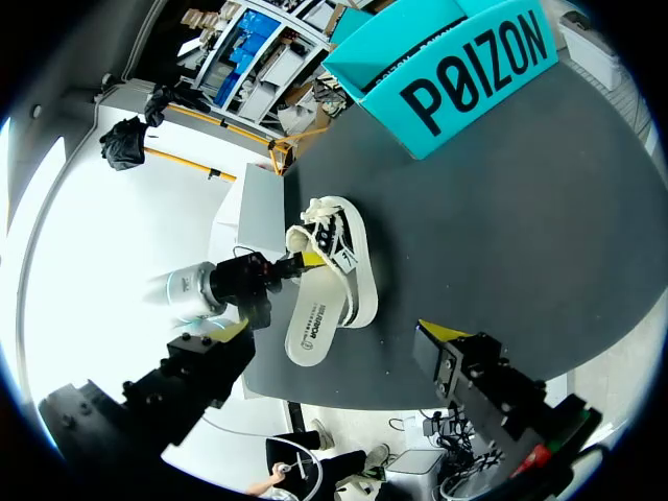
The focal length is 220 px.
(1) What distance is the surface at (286, 292) from the camera at?
Solution: The distance from the camera to the surface at (286, 292) is 21.2 inches.
(2) From this vantage point, how far off is the surface at (392, 130)?
Solution: The distance from the camera to the surface at (392, 130) comes out to 10.6 inches.
(3) need distance the surface at (286, 292) to the surface at (386, 350)
Solution: The Euclidean distance from the surface at (286, 292) to the surface at (386, 350) measures 12.3 inches.
(4) Judge whether the surface at (340, 302) lies more than 20 inches away from the camera.
Solution: no
(5) When you look at this photo, can you tell me which of the two, the surface at (476, 294) or the surface at (201, 248), is positioned farther away from the camera that took it?
Solution: Checking the surface at (476, 294) against the surface at (201, 248), the farther from the camera turns out to be the surface at (201, 248).
(6) Check which of the surface at (282, 380) and the surface at (386, 350) is farther from the camera.
Solution: Comparing how far the surface at (282, 380) and the surface at (386, 350) are from the camera, the farther is the surface at (282, 380).
(7) Calculate the distance from the surface at (392, 130) to the surface at (201, 248).
Solution: The distance separating the surface at (392, 130) and the surface at (201, 248) is roughly 71.0 inches.
